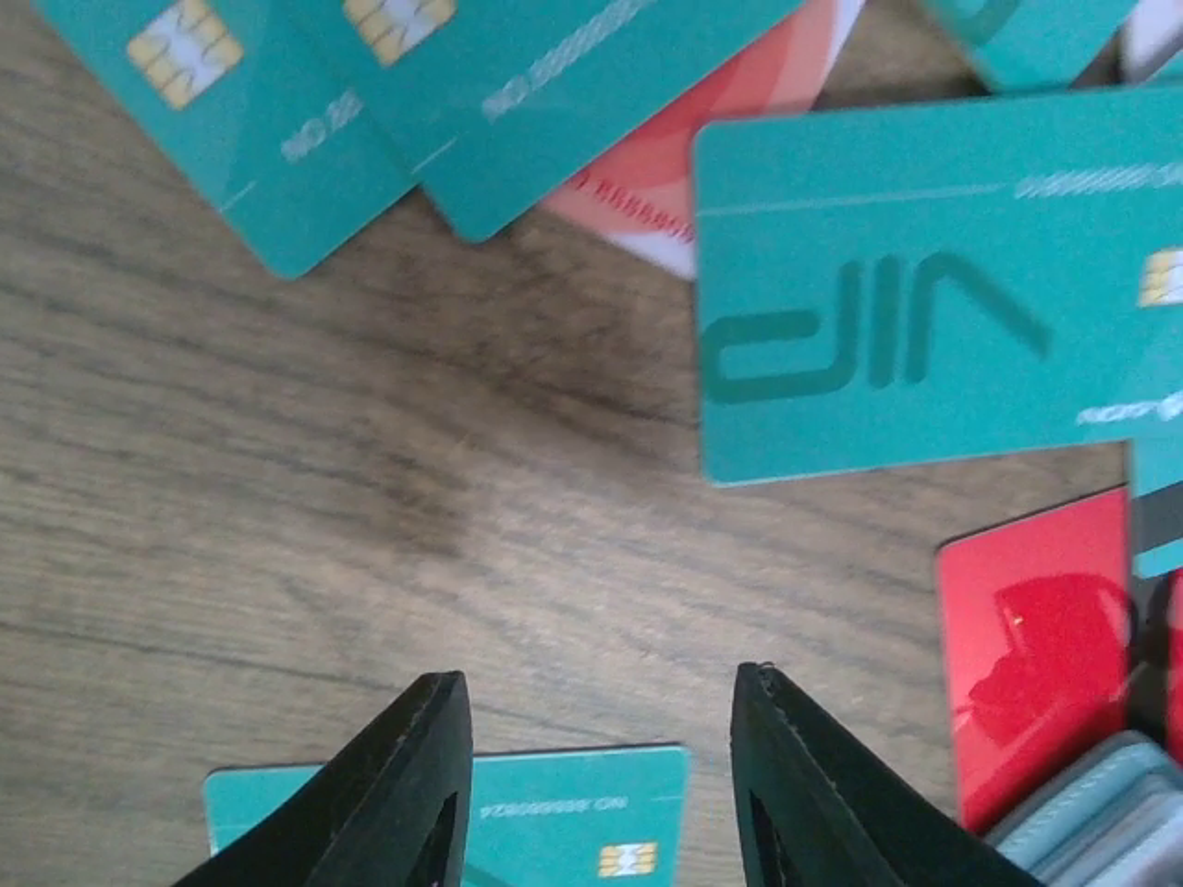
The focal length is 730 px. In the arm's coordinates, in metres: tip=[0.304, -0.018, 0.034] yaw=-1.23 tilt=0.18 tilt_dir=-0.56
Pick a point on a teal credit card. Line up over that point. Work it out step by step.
Teal credit card: pixel (934, 287)
Where the gripper would land: (579, 604)
Offset right in the image ≈ 0.053 m
Offset up in the image ≈ 0.051 m
Image right, in the arm's axes = (cos(yaw), sin(yaw)) = (cos(-1.23), sin(-1.23)) = (0.334, -0.942)
Image up, in the arm's axes = (-sin(yaw), cos(yaw)) = (0.942, 0.334)
Move = offset right × image right + offset up × image up = 0.053 × (0.334, -0.942) + 0.051 × (0.942, 0.334) = (0.066, -0.033) m
Goal = tip + move = (0.304, -0.018) + (0.066, -0.033) = (0.370, -0.051) m
Length of the move = √(0.066² + (-0.033)²) = 0.074 m
Lined up to begin with (within 0.02 m)? 0.074 ≥ 0.02, so no
